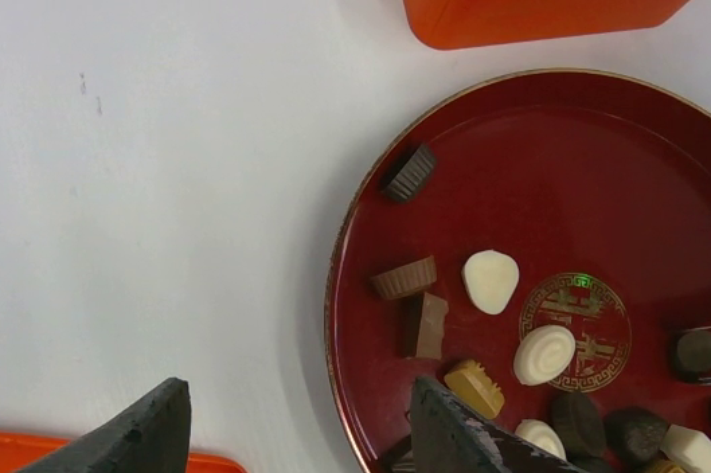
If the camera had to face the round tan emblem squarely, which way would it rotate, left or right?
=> right
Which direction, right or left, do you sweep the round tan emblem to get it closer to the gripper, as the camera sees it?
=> left
